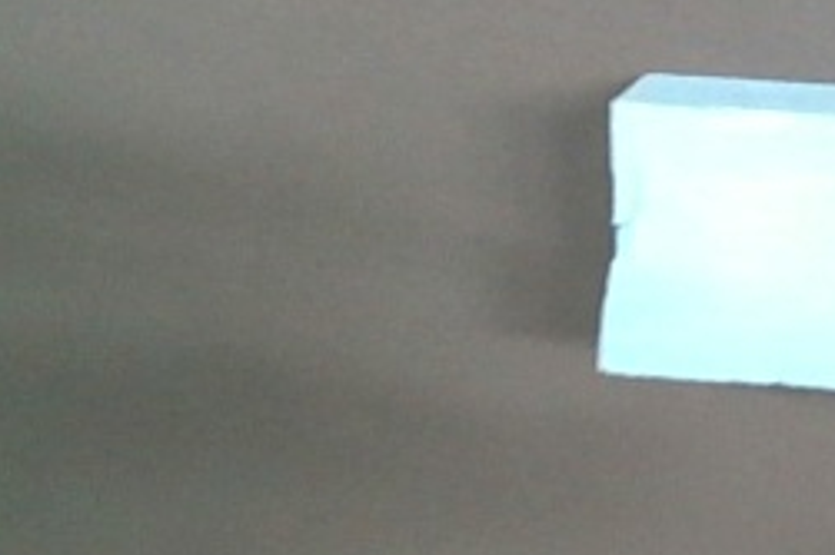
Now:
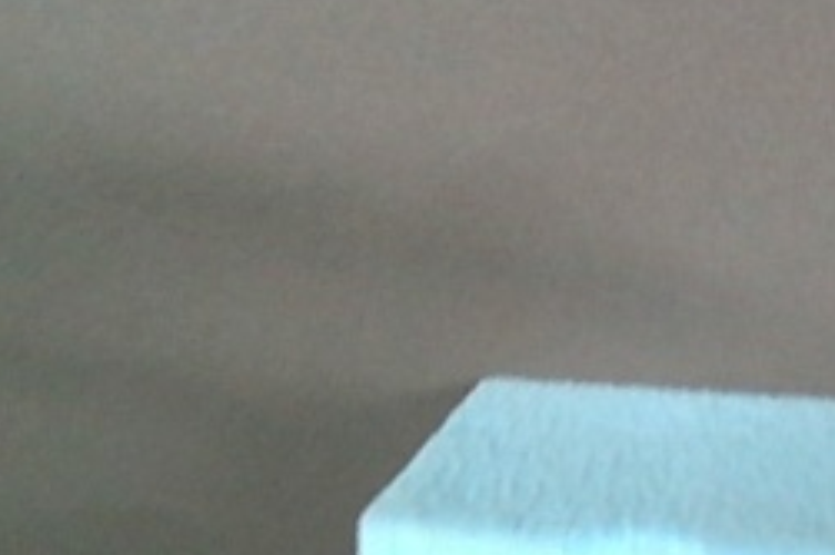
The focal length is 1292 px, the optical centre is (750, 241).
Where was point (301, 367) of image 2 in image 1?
[527, 63]
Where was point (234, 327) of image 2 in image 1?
[487, 38]
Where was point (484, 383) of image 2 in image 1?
[638, 72]
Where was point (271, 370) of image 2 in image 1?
[509, 65]
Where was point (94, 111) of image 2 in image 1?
out of view
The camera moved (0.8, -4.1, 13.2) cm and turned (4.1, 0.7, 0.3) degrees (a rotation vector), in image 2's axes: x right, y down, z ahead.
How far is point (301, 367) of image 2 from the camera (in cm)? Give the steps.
Match in image 1: (527, 63)
Lens distortion: small
With the camera's turn undone = (527, 63) rotated by (-4.1, -0.7, -0.3) degrees = (512, 157)
Parallax in x = 512 - 301 = 211 px
Pixels from centre = 512 - 750 = -238 px
Depth = (focal length * move right - pixels from centre * move ahead) / parallax = (1292 * 0.8 - (-238) * 13.2) / 211 = (1033.6 - (-3141.6)) / 211 = 4175.2 / 211 = 19.8 cm
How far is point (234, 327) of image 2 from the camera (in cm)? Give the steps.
Match in image 1: (487, 38)
Lens distortion: small
With the camera's turn undone = (487, 38) rotated by (-4.1, -0.7, -0.3) degrees = (472, 133)
Parallax in x = 472 - 234 = 238 px
Pixels from centre = 472 - 750 = -278 px
Depth = (focal length * move right - pixels from centre * move ahead) / parallax = (1292 * 0.8 - (-278) * 13.2) / 238 = (1033.6 - (-3669.6)) / 238 = 4703.2 / 238 = 19.8 cm
